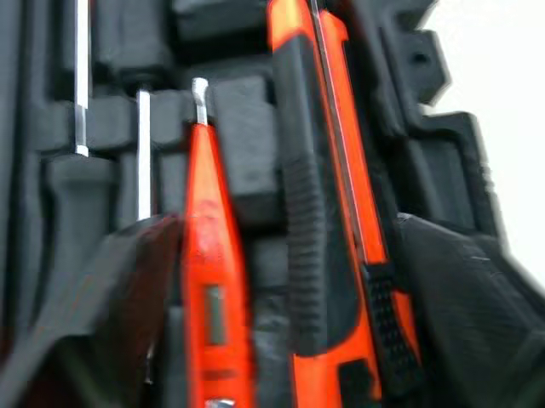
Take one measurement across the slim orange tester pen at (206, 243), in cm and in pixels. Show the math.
Real span ≈ 1.7 cm
Opposite edges: (185, 244), (240, 242)
Apparent span = sqrt((240 - 185)^2 + (244 - 242)^2) = 55 px
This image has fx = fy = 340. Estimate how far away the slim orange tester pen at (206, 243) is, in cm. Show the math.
Distance from the camera = focal length * real span / apparent span = 340 * 1.7 / 55 = 10.5 cm
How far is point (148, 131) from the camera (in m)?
0.116
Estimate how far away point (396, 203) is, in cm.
10.9
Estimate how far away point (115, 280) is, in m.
0.062
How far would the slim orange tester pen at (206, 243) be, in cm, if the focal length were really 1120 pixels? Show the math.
Distance from the camera = focal length * real span / apparent span = 1120 * 1.7 / 55 = 34.6 cm
